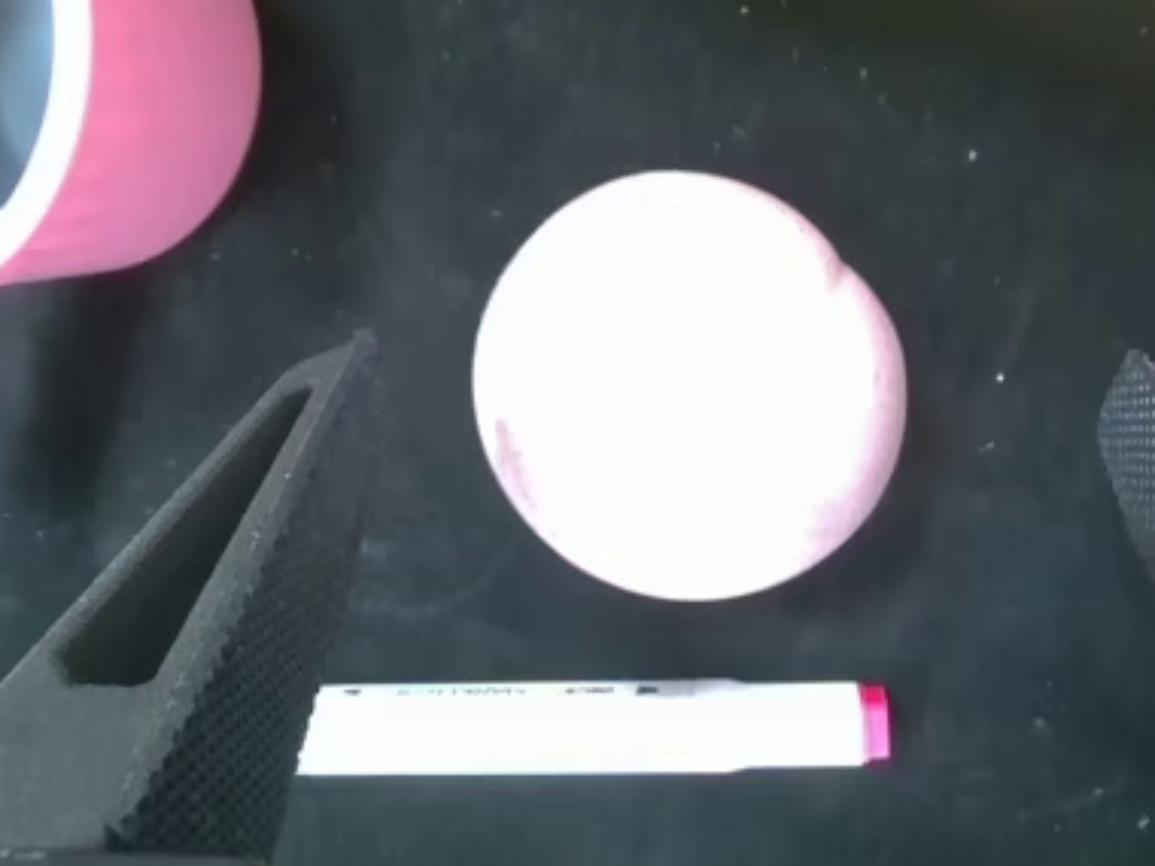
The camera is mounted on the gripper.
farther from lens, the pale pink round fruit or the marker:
marker
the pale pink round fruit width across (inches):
2.3
